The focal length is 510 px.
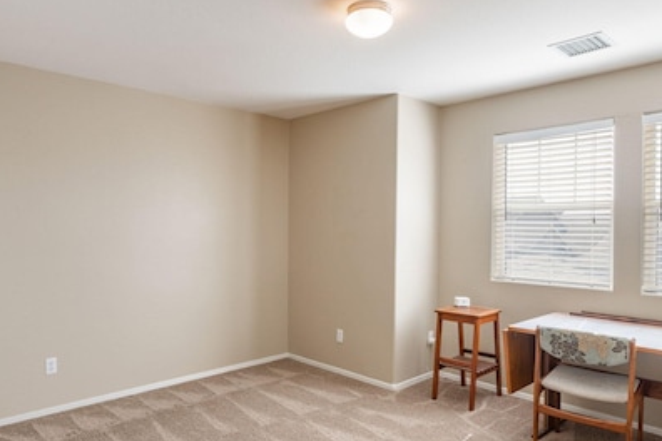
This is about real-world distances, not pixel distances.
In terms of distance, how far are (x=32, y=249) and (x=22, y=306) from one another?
394 millimetres

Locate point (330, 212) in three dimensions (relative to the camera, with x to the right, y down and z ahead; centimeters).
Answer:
(-1, -7, 476)

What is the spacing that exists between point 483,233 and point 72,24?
3302 mm

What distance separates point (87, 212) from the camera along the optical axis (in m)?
3.84

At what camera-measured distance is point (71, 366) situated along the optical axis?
12.3 feet

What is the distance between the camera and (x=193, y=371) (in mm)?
4450

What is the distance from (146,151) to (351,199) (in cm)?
176

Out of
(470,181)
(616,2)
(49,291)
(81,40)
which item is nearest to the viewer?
(616,2)

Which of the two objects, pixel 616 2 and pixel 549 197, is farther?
pixel 549 197

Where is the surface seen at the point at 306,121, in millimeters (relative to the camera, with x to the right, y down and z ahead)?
(-236, -968, 5020)

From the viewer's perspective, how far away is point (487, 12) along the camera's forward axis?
2634 mm

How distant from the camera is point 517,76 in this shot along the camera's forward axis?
12.2 feet

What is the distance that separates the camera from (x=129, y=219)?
160 inches

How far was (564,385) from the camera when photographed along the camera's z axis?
299cm

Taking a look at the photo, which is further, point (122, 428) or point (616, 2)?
point (122, 428)

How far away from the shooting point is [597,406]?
143 inches

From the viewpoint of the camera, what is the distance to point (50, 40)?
120 inches

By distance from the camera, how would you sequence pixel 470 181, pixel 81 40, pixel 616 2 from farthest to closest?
pixel 470 181, pixel 81 40, pixel 616 2

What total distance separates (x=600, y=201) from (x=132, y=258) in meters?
3.56

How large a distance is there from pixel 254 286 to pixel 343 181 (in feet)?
4.42

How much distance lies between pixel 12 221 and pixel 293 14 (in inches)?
93.9

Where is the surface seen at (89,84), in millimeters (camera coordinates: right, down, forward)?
(-1795, -1012, 3840)

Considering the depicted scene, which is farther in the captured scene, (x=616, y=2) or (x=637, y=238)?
(x=637, y=238)
